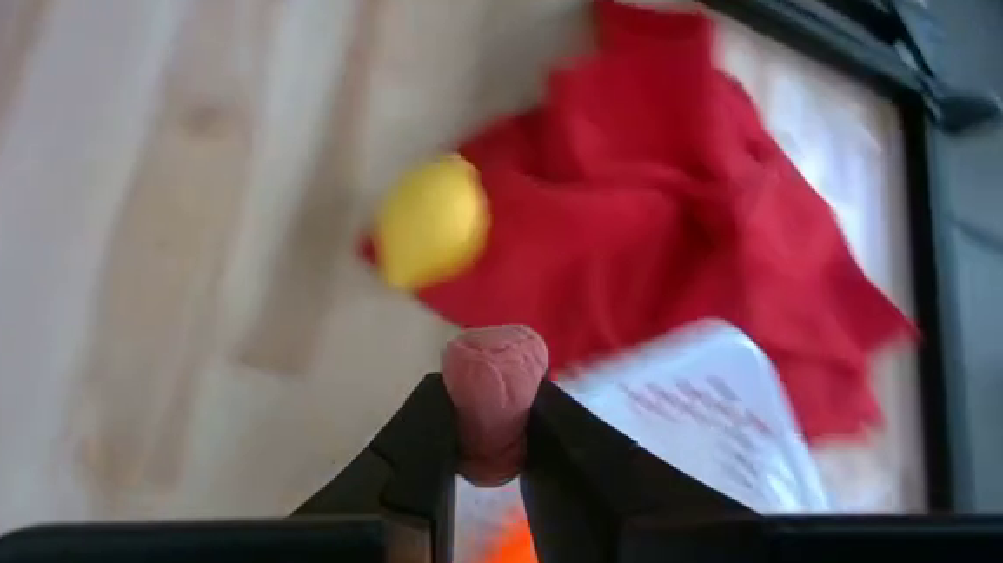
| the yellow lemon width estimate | 1.9 inches |
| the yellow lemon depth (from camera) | 8.9 inches |
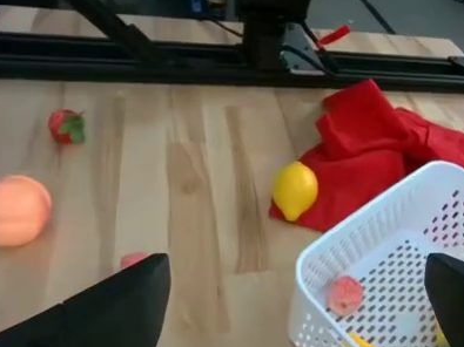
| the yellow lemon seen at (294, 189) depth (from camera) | 13.7 inches |
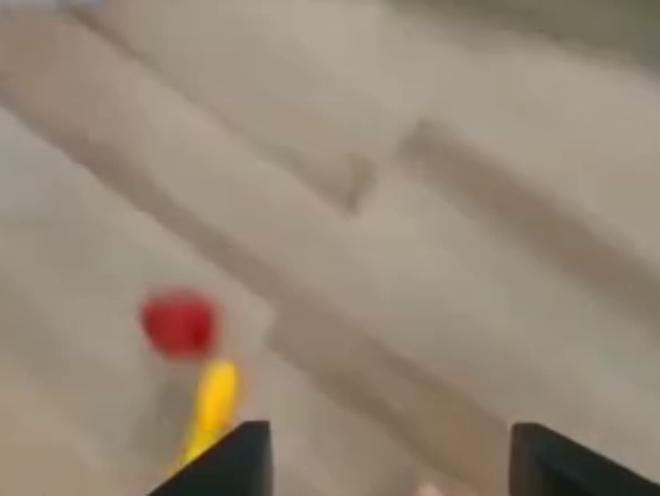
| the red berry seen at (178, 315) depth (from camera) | 10.1 inches |
